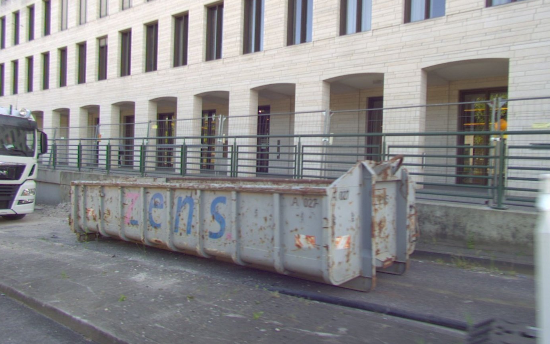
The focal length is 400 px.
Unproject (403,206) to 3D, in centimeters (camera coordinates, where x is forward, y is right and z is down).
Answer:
(543, 175, 45)

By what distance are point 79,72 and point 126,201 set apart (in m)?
22.5

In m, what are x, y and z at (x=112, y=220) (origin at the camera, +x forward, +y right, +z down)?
(7.41, -3.00, 0.86)

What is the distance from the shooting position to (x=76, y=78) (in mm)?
25880

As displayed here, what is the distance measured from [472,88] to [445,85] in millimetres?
892

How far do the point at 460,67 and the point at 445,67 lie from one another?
17.3 inches

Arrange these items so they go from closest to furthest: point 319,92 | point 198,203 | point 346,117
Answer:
point 198,203 → point 319,92 → point 346,117

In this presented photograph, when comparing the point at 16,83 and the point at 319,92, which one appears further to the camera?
the point at 16,83

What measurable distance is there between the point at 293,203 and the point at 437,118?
38.5 feet

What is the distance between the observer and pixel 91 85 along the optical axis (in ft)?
80.7

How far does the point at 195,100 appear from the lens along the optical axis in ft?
62.2

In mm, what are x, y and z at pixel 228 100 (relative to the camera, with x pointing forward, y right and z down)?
(20649, -2407, -3633)

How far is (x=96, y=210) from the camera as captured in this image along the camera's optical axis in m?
7.81

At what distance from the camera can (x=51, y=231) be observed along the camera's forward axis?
410 inches

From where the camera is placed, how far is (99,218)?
7.74 metres

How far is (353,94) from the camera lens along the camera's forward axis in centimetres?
1673

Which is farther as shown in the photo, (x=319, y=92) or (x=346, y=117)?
(x=346, y=117)

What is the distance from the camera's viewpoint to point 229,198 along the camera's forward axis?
5.37 meters

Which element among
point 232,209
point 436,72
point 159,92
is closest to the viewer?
point 232,209

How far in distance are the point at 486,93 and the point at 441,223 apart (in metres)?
10.0

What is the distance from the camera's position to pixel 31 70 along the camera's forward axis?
30238 mm

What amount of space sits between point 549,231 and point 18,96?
1369 inches

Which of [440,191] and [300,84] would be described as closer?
[440,191]
